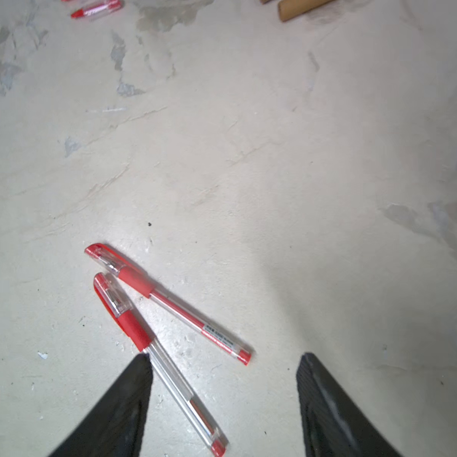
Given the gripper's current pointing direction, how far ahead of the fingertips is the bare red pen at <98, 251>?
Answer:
12 centimetres
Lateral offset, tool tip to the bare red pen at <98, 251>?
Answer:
left by 10 centimetres
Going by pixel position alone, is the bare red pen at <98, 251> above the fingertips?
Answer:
yes
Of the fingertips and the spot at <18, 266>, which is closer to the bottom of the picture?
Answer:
the fingertips
